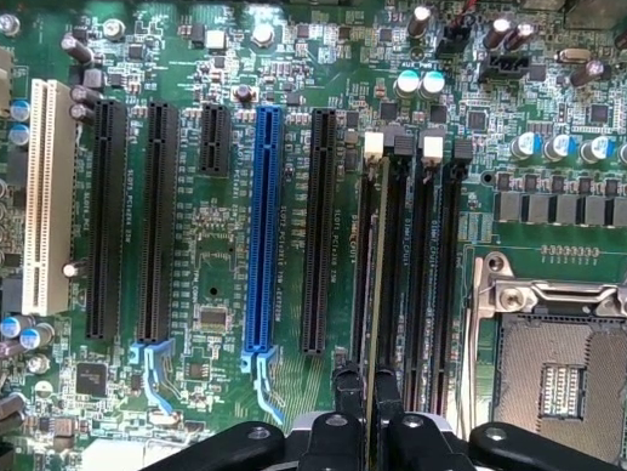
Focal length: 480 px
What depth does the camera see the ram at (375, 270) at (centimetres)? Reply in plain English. I'd say 17.7 centimeters.
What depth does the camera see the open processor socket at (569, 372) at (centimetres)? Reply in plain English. I'd say 17.6 centimeters.
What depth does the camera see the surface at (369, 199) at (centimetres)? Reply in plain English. I'd say 18.0 centimeters.
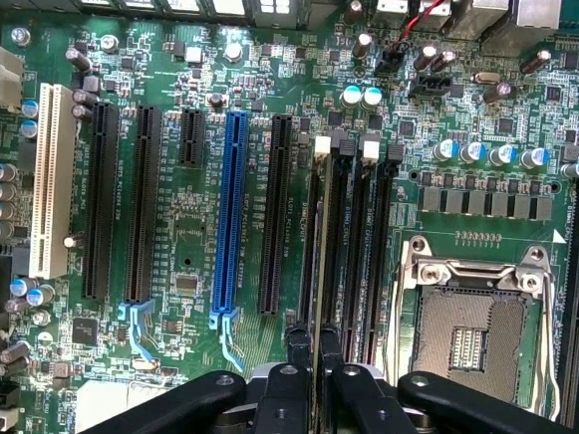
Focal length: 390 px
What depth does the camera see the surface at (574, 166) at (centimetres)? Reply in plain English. I'd say 17.9 centimeters.
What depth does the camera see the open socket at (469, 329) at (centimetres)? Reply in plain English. I'd say 18.4 centimeters.
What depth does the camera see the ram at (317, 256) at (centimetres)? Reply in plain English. I'd say 18.1 centimeters.
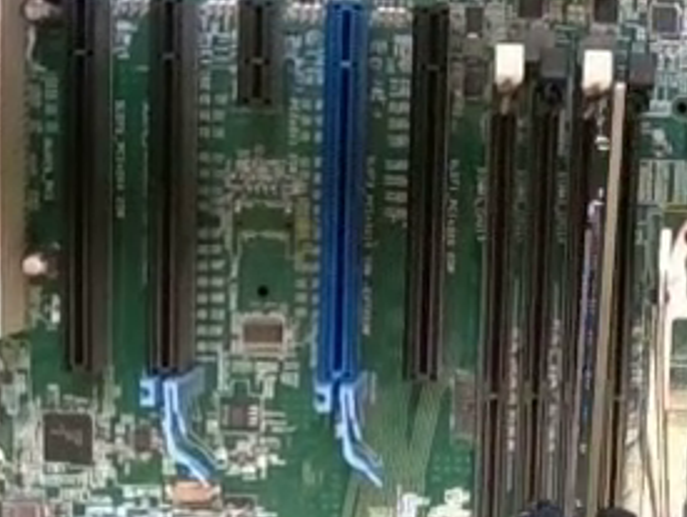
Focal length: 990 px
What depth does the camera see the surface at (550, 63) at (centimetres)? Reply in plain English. I'd say 22.1 centimeters.
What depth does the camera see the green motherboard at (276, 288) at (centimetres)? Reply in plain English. I'd say 24.9 centimeters.
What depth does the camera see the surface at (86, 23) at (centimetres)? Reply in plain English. I'd say 23.8 centimeters.
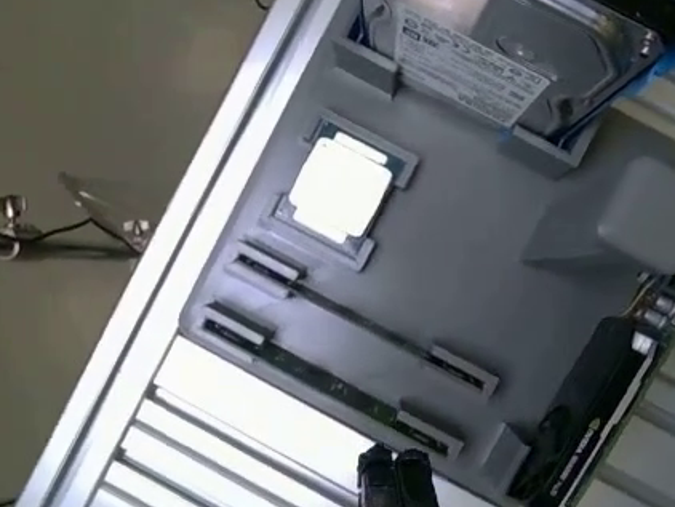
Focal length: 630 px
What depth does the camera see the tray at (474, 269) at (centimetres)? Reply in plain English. I'd say 32.0 centimeters.
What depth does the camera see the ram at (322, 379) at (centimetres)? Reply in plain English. I'd say 31.0 centimeters.
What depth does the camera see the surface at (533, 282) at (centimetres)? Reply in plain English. I'd say 31.8 centimeters.
